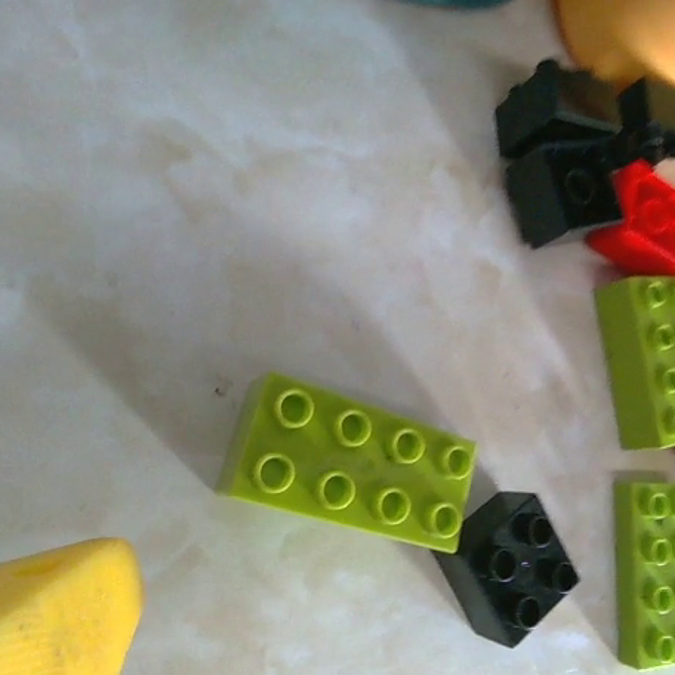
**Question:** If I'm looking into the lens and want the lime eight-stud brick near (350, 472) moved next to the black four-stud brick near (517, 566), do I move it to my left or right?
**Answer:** Left.

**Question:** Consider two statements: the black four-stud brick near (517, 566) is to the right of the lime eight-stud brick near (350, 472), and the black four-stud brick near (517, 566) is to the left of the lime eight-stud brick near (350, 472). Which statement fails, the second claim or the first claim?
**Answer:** The second claim.

